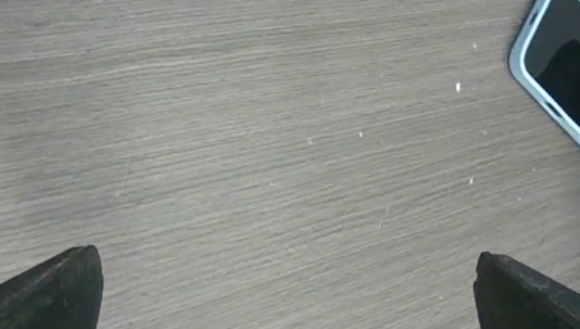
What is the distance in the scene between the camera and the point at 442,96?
15.74 inches

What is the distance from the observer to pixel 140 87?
0.304 meters

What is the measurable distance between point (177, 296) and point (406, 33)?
0.200m

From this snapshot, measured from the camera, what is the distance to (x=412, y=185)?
1.290 ft

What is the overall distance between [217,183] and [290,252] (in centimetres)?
5.9

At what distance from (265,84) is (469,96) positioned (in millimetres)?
148

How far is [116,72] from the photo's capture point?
0.298 metres

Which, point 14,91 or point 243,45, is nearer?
point 14,91

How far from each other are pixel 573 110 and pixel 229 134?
26.1cm

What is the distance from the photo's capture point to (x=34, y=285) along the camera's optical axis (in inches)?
4.59

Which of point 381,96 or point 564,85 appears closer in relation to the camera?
point 381,96

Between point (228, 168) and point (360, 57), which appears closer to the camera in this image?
point (228, 168)

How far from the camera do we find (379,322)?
0.389 meters

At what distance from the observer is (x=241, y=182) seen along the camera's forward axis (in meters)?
0.335

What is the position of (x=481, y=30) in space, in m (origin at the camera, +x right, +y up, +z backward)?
(0.123, 0.086, -0.412)

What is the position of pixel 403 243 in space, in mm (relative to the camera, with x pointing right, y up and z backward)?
(70, -49, -393)

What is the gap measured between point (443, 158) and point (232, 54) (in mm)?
157

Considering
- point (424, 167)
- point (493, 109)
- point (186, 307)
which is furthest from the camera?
point (493, 109)

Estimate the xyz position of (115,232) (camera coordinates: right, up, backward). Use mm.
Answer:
(-82, -32, -303)

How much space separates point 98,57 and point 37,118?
3.9 centimetres

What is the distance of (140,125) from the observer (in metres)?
0.305

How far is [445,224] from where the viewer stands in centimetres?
40.9

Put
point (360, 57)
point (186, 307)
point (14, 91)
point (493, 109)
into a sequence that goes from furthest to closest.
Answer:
point (493, 109) → point (360, 57) → point (186, 307) → point (14, 91)
